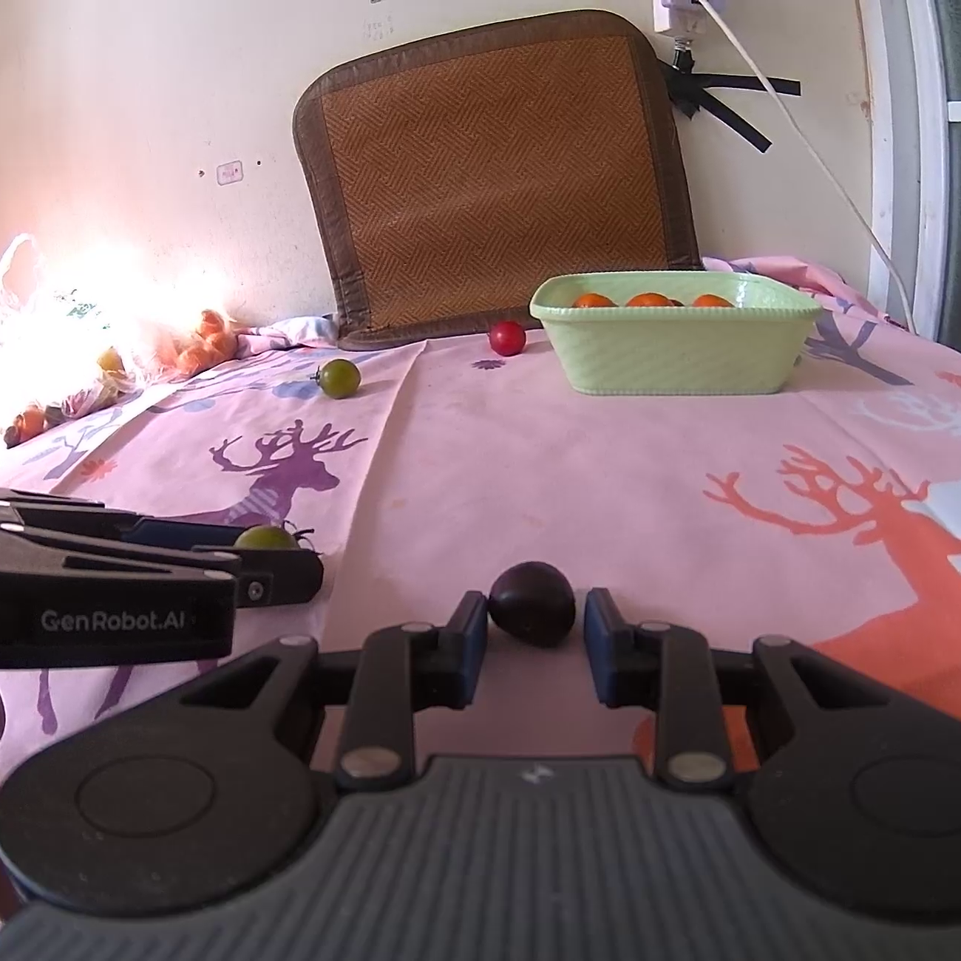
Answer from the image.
<question>For which would a laser rangefinder at the camera measure a longer light flight time: the red fruit @ x=506, y=338 or the dark fruit @ x=531, y=599?
a: the dark fruit
b: the red fruit</question>
<answer>b</answer>
<question>If a hook dragged the pale green basket @ x=740, y=348 horizontally until it reached the nearer side edge of the picture, would it move right or left?
a: right
b: left</question>
<answer>a</answer>
